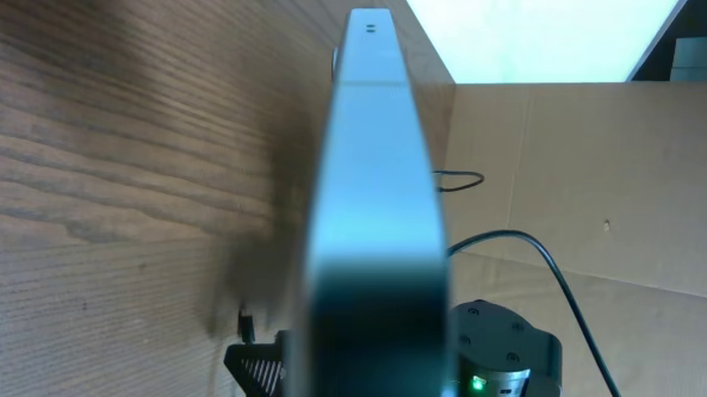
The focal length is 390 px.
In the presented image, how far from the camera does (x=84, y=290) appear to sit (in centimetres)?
21.7

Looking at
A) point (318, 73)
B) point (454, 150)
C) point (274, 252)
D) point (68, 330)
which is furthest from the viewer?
point (454, 150)

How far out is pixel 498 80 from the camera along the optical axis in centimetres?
90.5

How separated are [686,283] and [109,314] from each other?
927mm

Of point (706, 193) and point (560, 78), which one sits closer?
point (706, 193)

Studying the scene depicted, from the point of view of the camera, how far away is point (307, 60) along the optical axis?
1.253 ft

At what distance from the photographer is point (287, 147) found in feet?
1.22

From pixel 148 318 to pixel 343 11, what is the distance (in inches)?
14.30

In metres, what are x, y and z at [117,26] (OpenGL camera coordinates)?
(-0.131, 0.095, -0.214)

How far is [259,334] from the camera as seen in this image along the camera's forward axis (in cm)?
37.1

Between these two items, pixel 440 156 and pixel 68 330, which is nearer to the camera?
pixel 68 330

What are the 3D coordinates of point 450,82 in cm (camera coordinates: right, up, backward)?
(22.7, 27.2, -90.9)

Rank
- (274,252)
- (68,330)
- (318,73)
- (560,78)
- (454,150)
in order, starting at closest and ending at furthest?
(68,330) → (274,252) → (318,73) → (560,78) → (454,150)

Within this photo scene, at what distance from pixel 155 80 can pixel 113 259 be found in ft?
0.36

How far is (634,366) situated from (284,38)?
0.88 metres

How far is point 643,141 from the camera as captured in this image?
77.0 centimetres

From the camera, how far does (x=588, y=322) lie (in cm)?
79.9

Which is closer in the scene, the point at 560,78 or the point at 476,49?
the point at 476,49

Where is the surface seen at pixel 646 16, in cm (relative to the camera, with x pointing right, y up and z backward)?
(43.1, 26.8, -56.1)

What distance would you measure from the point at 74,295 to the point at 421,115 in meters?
0.64

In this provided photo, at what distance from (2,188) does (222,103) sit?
0.476 feet

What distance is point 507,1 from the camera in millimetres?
571

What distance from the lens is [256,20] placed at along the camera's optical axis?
1.019ft
